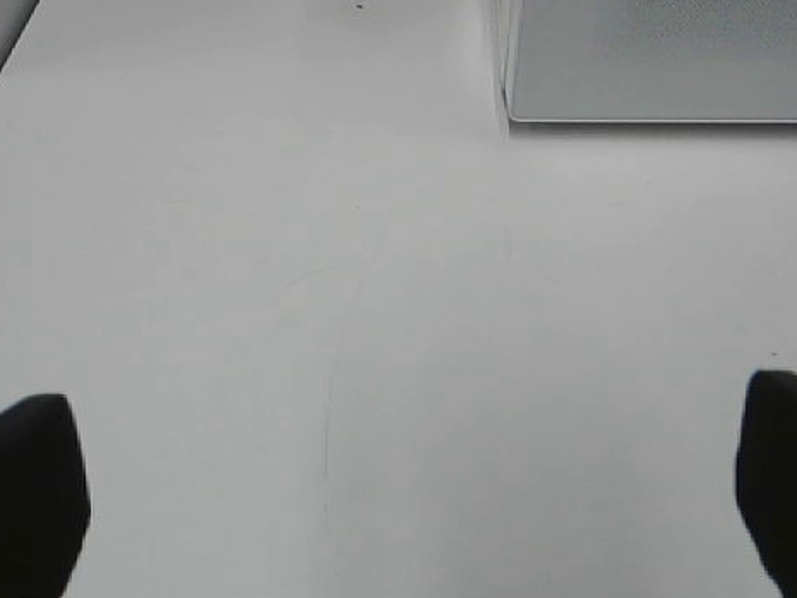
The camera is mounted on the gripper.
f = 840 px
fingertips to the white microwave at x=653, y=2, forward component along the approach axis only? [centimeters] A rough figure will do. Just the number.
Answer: 38
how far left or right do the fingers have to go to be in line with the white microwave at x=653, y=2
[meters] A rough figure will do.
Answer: right 0.14
